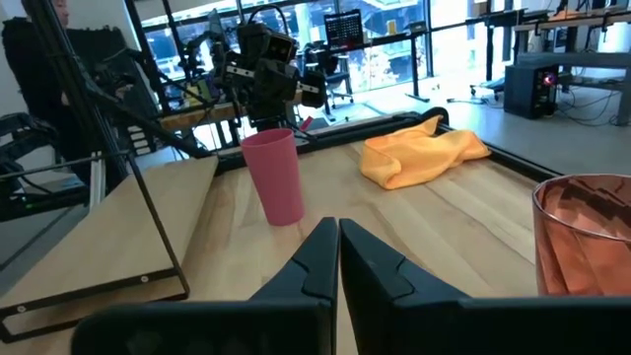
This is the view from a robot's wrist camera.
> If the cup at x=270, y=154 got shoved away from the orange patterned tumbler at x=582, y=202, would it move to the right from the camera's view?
no
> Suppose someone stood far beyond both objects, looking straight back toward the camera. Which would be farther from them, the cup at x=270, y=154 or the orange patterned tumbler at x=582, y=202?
the orange patterned tumbler
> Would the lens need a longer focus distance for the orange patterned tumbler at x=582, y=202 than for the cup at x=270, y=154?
no
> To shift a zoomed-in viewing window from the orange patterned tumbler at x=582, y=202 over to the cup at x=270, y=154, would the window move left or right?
left
